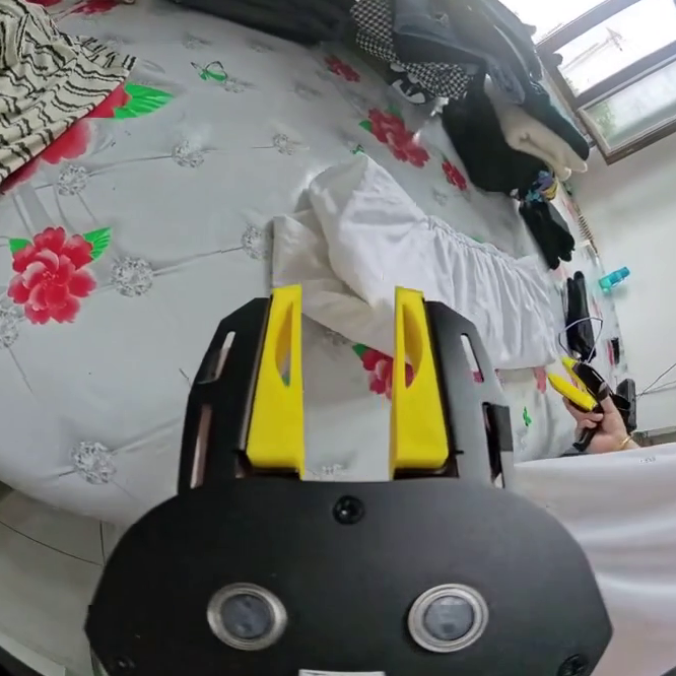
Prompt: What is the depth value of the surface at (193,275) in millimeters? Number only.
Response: 207

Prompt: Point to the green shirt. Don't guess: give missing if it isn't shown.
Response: missing

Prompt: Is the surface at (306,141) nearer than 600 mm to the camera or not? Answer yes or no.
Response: Yes

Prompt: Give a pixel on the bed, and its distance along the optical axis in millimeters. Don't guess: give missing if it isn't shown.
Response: (169,199), 201 mm

